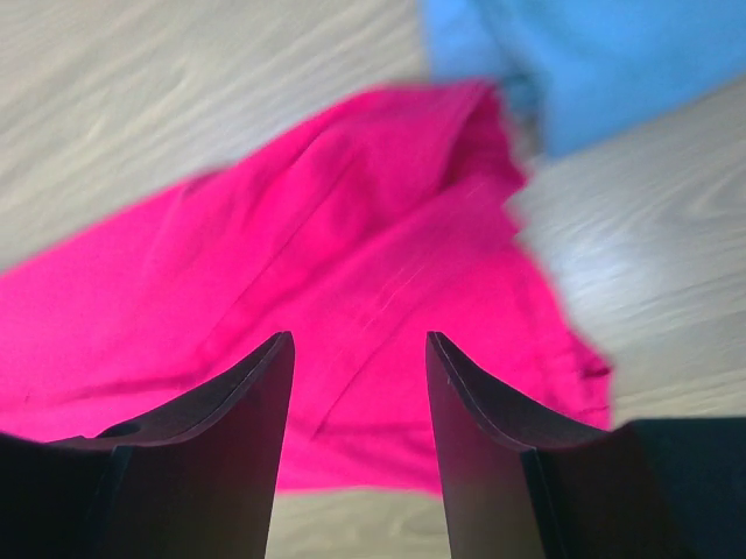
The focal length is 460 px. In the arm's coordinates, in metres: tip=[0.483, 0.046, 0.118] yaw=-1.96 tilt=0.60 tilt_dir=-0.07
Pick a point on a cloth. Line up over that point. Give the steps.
Cloth: pixel (358, 235)
Going straight down, the gripper lands at: (403, 264)
Gap right in the picture ~ -0.024 m
Gap up in the picture ~ 0.014 m
Picture right, in the arm's axes = (cos(yaw), sin(yaw)) = (cos(-1.96), sin(-1.96)) = (-0.379, -0.925)
Picture up, in the arm's axes = (-sin(yaw), cos(yaw)) = (0.925, -0.379)
Move = gap right * picture right + gap up * picture up = -0.024 * (-0.379, -0.925) + 0.014 * (0.925, -0.379) = (0.022, 0.017) m
Goal = tip + move = (0.483, 0.046) + (0.022, 0.017) = (0.505, 0.063) m
Distance to move = sqrt(0.022**2 + 0.017**2) = 0.028 m
Lined up already (within 0.02 m)? 0.028 >= 0.02, so no
